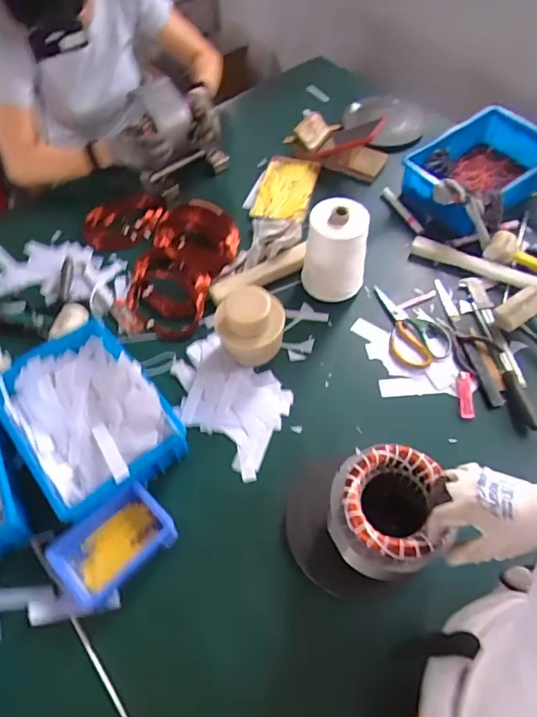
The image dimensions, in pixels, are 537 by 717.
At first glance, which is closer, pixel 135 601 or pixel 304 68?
pixel 135 601

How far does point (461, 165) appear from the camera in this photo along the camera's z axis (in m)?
1.106

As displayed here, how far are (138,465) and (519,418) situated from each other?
0.596m

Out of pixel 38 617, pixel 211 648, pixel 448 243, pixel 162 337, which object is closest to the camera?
pixel 38 617

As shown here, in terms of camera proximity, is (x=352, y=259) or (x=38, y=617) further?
(x=352, y=259)

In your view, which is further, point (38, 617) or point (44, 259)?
point (44, 259)

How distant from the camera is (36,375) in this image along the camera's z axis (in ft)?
2.598

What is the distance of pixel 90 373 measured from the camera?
783 mm

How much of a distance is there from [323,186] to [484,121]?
0.442 meters

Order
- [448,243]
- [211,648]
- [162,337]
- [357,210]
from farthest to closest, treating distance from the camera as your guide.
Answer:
[448,243]
[162,337]
[357,210]
[211,648]

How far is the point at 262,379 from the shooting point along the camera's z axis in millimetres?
837

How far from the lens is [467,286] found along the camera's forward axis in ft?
3.059

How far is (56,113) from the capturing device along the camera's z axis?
1245 millimetres

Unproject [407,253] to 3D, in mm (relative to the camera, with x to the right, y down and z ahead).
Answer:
(287, -216, 1006)

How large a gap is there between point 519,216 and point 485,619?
2.781ft

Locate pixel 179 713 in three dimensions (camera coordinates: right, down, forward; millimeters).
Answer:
(-120, 475, 653)

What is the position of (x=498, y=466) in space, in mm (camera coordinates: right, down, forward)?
(360, 169, 761)

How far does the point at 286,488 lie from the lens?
0.775m

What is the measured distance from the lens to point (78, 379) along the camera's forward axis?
30.69 inches

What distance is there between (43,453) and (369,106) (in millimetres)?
1117

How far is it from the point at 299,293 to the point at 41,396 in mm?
488

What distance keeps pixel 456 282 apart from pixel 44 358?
0.755 metres

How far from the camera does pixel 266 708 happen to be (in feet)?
2.196
